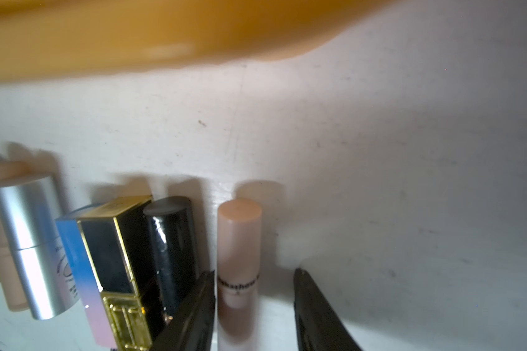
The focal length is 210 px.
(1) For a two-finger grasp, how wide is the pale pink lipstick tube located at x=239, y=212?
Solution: 0.7 inches.
